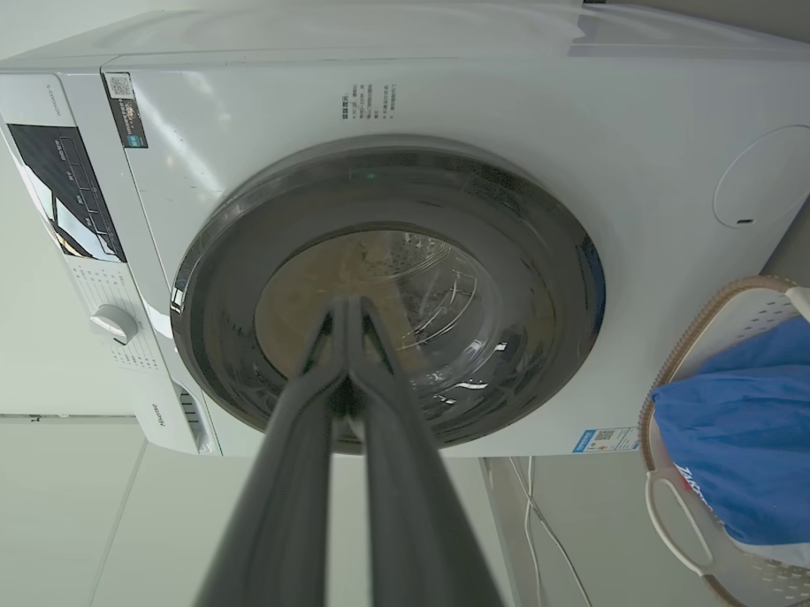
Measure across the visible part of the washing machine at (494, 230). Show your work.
Physical span ≈ 81.2 cm
Edges: (47, 230), (784, 230)
Span in pixels = 784 − 47 = 737 px
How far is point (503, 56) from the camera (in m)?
0.355
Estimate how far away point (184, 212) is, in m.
0.442
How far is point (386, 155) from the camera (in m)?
0.357
